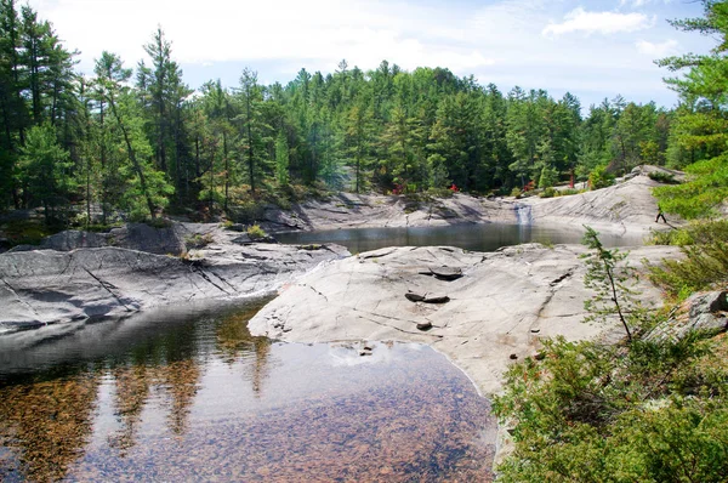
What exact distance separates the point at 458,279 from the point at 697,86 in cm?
1239

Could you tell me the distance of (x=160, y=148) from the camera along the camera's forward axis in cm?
6197

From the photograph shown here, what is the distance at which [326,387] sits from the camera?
48.9 ft

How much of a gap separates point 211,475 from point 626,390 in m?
8.59

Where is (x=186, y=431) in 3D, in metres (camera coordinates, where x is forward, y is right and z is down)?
(12.41, -4.52, 4.83)

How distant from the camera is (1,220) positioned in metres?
38.3

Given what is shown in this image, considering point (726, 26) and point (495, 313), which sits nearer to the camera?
point (726, 26)

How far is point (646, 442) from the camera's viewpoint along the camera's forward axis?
6.11 metres

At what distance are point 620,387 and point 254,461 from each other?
786 centimetres

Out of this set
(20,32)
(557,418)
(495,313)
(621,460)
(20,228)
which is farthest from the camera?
(20,32)

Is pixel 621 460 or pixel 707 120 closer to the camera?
pixel 621 460

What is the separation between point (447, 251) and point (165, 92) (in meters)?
48.0

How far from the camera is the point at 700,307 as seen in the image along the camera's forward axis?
10.4m

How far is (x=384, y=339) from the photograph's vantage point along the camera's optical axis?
63.2ft

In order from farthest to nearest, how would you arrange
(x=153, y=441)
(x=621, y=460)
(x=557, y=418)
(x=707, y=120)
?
(x=707, y=120) > (x=153, y=441) > (x=557, y=418) > (x=621, y=460)

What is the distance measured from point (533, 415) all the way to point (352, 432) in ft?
15.2

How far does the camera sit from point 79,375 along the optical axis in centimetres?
1689

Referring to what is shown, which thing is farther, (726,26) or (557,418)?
(726,26)

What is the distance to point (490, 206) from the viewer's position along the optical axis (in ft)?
247

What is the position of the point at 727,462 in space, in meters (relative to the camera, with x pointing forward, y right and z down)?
(5.58, 4.15, 2.53)

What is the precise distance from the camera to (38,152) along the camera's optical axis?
125 feet

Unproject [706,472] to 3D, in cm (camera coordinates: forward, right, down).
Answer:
(566, 398, 268)

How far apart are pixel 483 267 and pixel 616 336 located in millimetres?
11840
